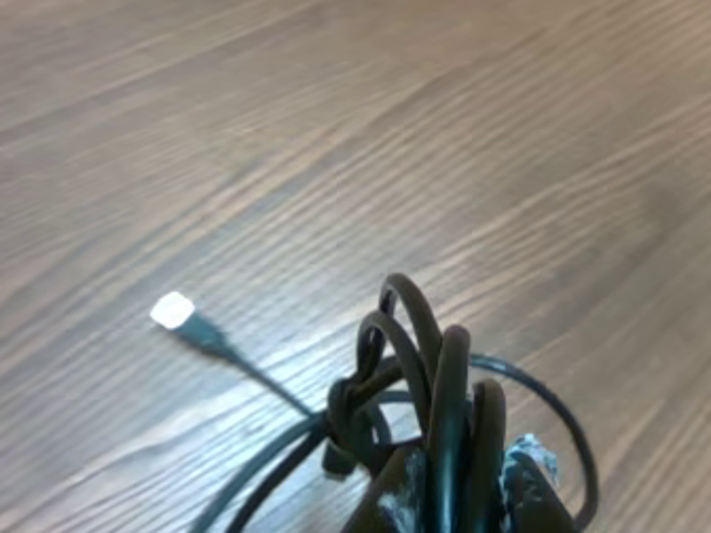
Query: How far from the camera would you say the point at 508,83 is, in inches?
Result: 20.5 in
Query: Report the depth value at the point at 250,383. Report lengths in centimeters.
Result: 40.9 cm
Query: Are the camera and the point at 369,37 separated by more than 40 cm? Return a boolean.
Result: true
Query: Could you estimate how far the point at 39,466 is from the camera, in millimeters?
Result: 383 mm
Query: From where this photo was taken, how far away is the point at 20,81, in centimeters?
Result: 47.7 cm
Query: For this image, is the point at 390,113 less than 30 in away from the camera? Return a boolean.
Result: true
